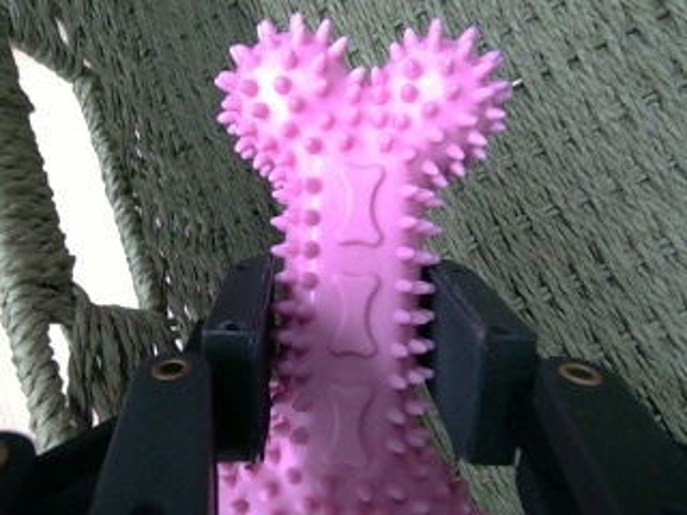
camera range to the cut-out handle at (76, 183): 227 mm
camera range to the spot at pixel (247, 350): 66 mm
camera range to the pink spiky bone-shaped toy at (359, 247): 77 mm
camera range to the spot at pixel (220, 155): 206 mm
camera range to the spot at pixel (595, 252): 175 mm
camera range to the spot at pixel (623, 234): 174 mm
